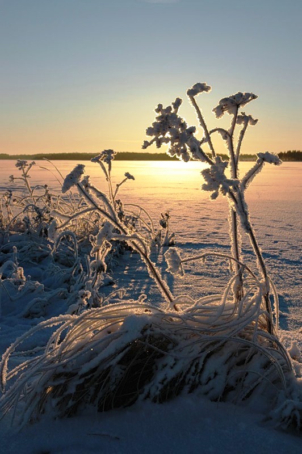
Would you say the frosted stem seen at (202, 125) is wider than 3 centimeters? no
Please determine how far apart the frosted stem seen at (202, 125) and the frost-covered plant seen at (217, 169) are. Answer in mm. Somewhere around 200 millimeters.
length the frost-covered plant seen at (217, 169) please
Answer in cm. Estimated 52.3 centimeters.
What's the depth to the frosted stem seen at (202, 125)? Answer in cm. 135.1 centimeters from the camera.
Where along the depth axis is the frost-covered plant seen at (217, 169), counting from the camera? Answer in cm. About 118.6 centimeters from the camera.
